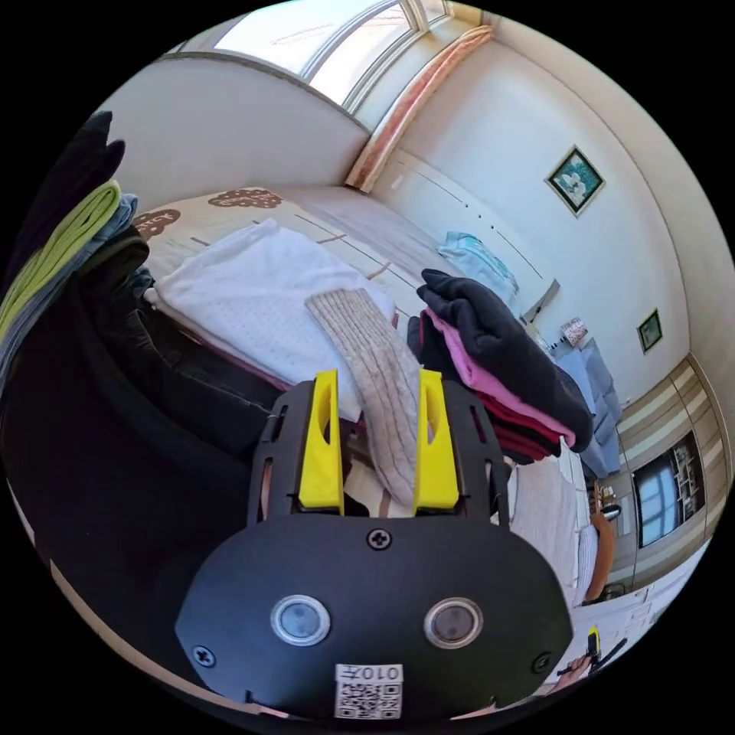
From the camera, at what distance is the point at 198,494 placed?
115 mm

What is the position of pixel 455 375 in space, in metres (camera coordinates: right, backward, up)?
(0.125, -0.298, -0.001)

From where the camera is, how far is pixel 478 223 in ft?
5.25

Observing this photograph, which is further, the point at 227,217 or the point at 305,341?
the point at 227,217

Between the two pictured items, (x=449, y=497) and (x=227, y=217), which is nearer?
(x=449, y=497)

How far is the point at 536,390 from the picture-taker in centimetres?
23.8

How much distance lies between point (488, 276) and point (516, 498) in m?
1.68

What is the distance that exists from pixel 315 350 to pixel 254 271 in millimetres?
145

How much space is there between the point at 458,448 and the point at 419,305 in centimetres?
64.3

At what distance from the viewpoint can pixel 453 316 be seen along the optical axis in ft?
0.90

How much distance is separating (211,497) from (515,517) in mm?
579

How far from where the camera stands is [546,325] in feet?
6.64

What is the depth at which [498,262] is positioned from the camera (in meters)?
1.66

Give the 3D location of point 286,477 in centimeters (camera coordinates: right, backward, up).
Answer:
(-2.9, -6.7, -3.6)

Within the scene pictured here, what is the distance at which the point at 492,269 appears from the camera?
4.892 feet

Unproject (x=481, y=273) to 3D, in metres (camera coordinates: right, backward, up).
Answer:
(0.921, -1.503, 0.826)

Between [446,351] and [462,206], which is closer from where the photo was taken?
[446,351]

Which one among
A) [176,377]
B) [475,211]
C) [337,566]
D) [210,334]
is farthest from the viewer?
[475,211]

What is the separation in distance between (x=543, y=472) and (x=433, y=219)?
213.0 centimetres

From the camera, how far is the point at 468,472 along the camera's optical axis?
0.07 metres

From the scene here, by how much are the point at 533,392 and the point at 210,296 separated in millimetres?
417

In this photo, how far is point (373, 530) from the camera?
1.90 inches

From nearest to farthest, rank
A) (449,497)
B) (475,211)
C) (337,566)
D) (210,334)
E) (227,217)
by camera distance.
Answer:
(337,566)
(449,497)
(210,334)
(227,217)
(475,211)
